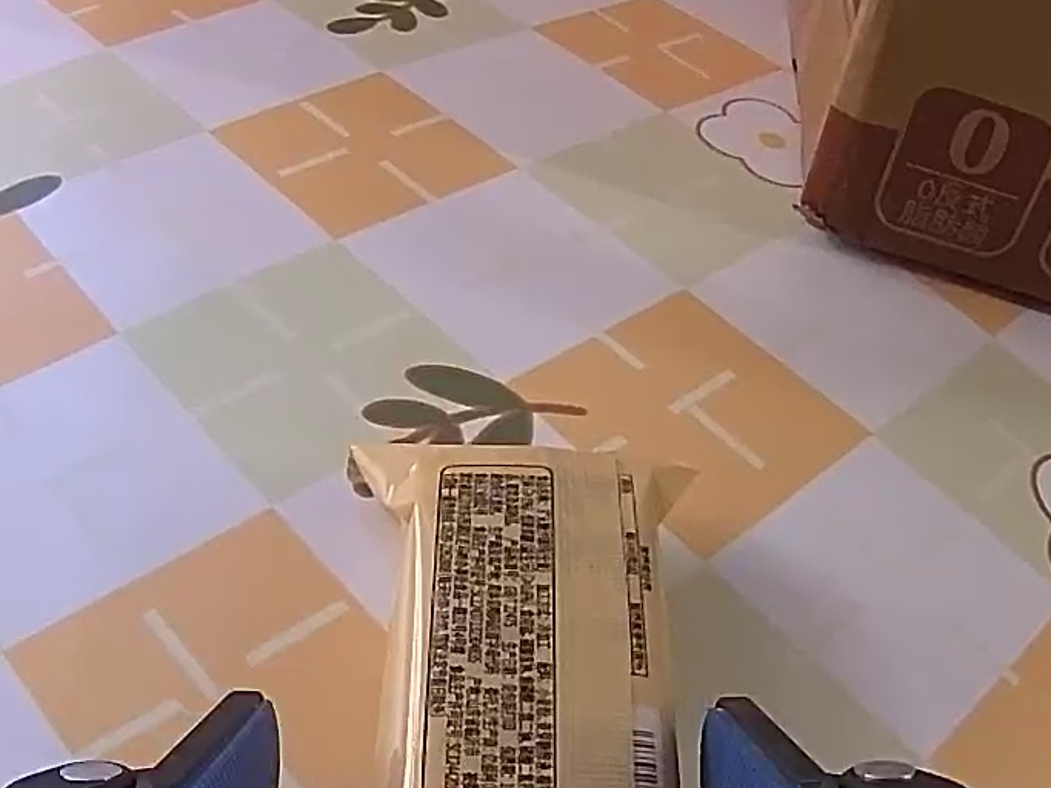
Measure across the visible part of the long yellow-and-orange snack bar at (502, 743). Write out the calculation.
True span ≈ 3.7 cm
Opposite edges: (380, 744), (673, 742)
Apparent span = √((673 - 380)² + (744 - 742)²) = 293 px
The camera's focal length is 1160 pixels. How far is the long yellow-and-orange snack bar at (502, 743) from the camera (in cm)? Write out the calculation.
Distance from the camera = focal length · true span / apparent span = 1160 · 3.7 / 293 = 14.6 cm
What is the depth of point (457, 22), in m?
0.326
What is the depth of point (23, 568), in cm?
18.8
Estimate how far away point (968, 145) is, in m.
0.240
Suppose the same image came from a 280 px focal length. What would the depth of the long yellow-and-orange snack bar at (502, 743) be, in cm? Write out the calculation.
Distance from the camera = focal length · true span / apparent span = 280 · 3.7 / 293 = 3.5 cm
